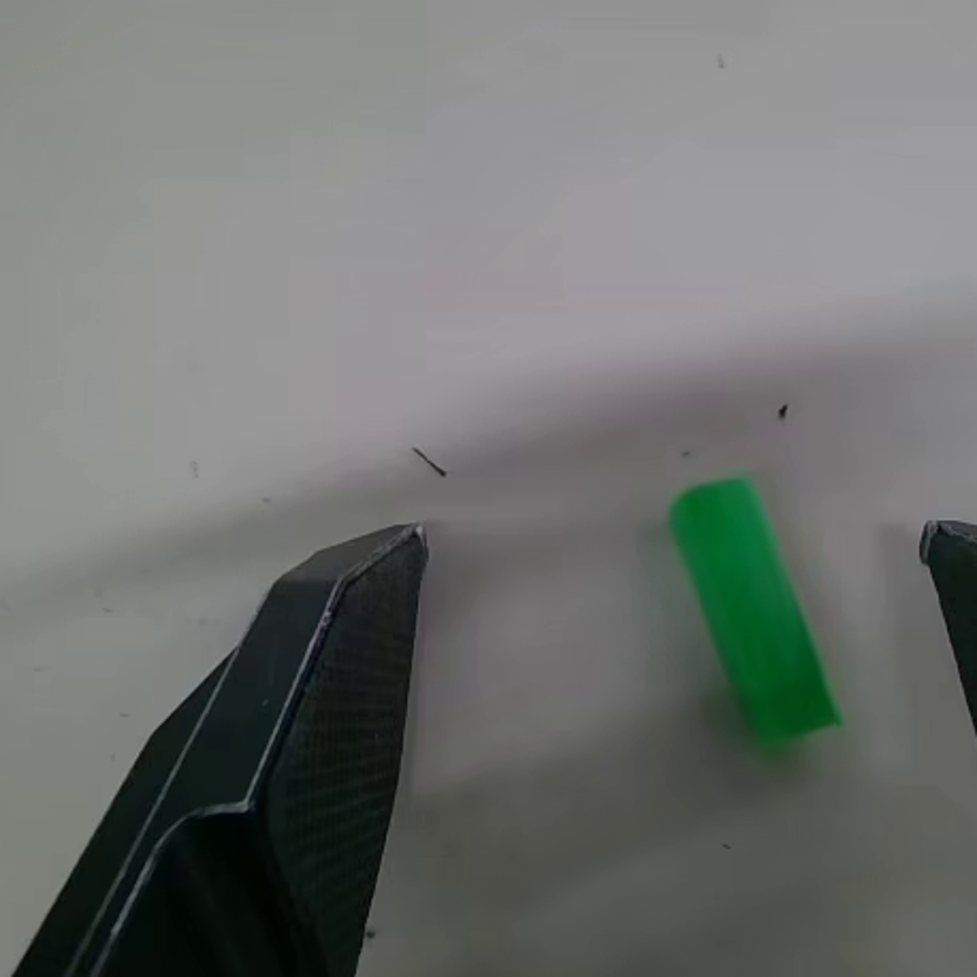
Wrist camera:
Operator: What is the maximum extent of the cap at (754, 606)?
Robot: 3.4 cm or so.
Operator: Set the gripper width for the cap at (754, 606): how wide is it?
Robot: It's about 1.2 cm across.
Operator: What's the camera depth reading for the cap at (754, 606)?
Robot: The depth is 10.6 cm.
